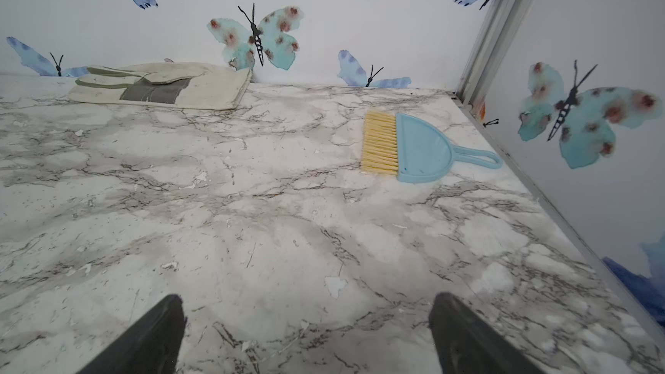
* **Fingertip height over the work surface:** 3 inches
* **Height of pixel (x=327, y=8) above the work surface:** 4 inches
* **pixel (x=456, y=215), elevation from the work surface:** 0 inches
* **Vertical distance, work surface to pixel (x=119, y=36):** 2 inches
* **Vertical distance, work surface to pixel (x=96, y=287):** 0 inches
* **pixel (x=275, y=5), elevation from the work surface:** 4 inches
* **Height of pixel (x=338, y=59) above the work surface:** 1 inch
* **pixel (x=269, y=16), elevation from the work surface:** 3 inches
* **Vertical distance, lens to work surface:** 7 inches
